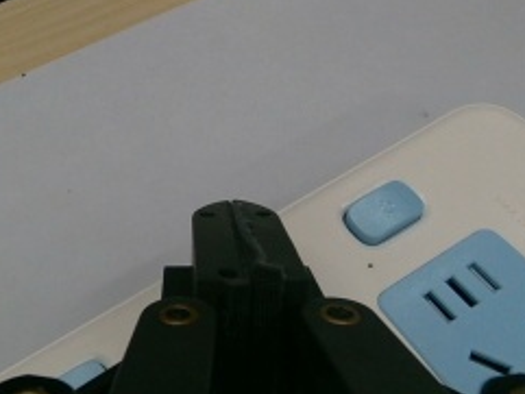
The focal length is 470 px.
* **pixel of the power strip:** [489, 175]
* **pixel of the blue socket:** [495, 331]
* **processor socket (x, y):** Not in the image.
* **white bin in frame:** No.
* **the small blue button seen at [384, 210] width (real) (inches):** 0.5
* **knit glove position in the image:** Not in this picture.
